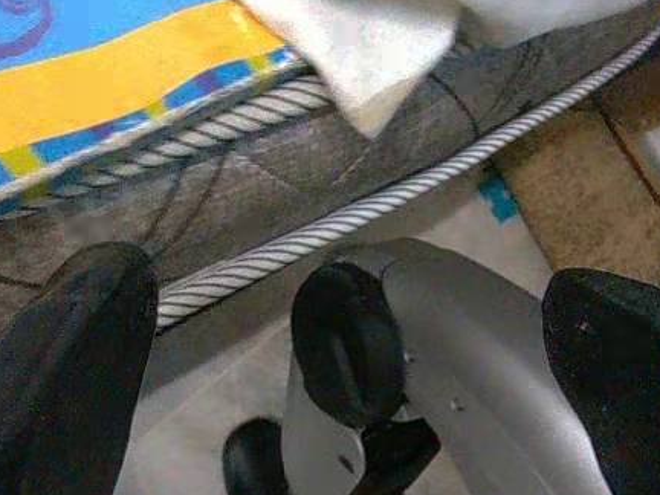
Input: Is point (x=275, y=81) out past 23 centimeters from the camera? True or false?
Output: false
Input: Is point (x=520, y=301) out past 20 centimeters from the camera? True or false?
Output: true
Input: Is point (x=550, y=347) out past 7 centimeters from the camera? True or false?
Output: true
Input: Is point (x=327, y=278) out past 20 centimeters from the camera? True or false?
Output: true
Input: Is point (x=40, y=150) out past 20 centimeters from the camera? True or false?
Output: false
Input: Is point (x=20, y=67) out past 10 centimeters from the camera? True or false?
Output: true
